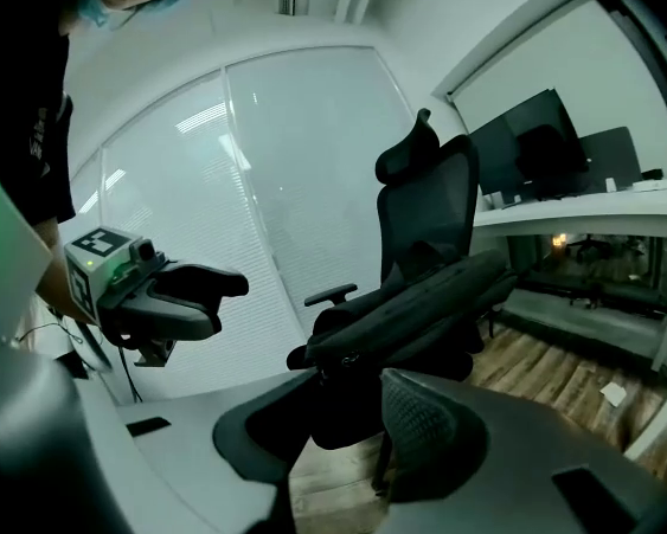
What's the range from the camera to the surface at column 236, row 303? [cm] 95.4
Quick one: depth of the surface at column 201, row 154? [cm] 88.6
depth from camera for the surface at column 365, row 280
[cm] 105.0
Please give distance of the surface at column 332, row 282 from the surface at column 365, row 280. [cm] 19.9
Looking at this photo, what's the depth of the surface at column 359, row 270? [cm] 104.2
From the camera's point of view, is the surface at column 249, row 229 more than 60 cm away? yes
